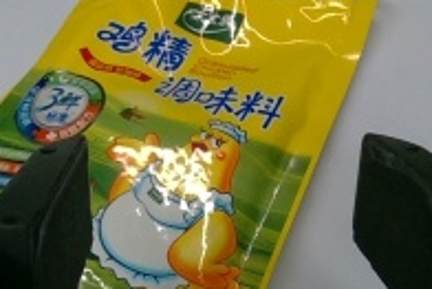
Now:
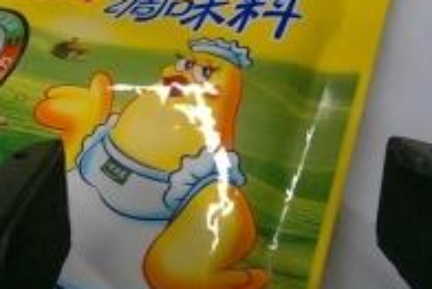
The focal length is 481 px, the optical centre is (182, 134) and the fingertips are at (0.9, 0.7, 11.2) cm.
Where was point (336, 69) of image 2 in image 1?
[297, 152]
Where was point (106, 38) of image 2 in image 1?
[156, 110]
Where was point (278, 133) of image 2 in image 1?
[257, 187]
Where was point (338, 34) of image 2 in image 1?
[302, 130]
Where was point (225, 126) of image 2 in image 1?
[226, 178]
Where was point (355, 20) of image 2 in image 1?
[314, 123]
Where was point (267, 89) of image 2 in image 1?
[254, 159]
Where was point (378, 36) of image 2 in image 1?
[326, 135]
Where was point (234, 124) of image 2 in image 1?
[231, 177]
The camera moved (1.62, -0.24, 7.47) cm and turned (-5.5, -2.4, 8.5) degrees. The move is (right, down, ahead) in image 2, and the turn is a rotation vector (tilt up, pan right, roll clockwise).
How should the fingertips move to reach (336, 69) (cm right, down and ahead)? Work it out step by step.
In image 1: (297, 152)
Lens distortion: small
Without the rotation = (297, 152) rotated by (5.5, 2.4, -8.5) degrees = (317, 87)
Shift in x = 317 - 336 = -19 px
Pixels from centre = 317 - 182 = 135 px
Depth = (focal length · move right - pixels from centre · move ahead) / shift = (481 · 1.62 - 135 · 7.47) / (-19) = (779.22 - 1008.45) / (-19) = -229.23 / (-19) = 12.1 cm
Right of the camera = (x - centre x) · depth / focal length = (336 - 182) · 12.1 / 481 = 3.9 cm
Down from the camera = (y - centre y) · depth / focal length = (69 - 134) · 12.1 / 481 = -1.6 cm
From the fingertips = (right, down, depth) - fingertips = (3.9, -1.6, 12.1) - (0.9, 0.7, 11.2) = (3.0, -2.3, 0.9) cm
Between the fingers? no
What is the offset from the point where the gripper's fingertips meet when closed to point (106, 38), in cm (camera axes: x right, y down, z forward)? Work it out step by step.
In image 1: (156, 110)
Lens distortion: small
Without the rotation = (156, 110) rotated by (5.5, 2.4, -8.5) degrees = (169, 66)
Shift in x = 169 - 106 = 63 px
Pixels from centre = 169 - 182 = -13 px
Depth = (focal length · move right - pixels from centre · move ahead) / shift = (481 · 1.62 - (-13) · 7.47) / 63 = (779.22 - (-97.11)) / 63 = 876.33 / 63 = 13.9 cm
Right of the camera = (x - centre x) · depth / focal length = (106 - 182) · 13.9 / 481 = -2.2 cm
Down from the camera = (y - centre y) · depth / focal length = (38 - 134) · 13.9 / 481 = -2.8 cm
From the fingertips = (right, down, depth) - fingertips = (-2.2, -2.8, 13.9) - (0.9, 0.7, 11.2) = (-3.1, -3.5, 2.7) cm
Between the fingers? no
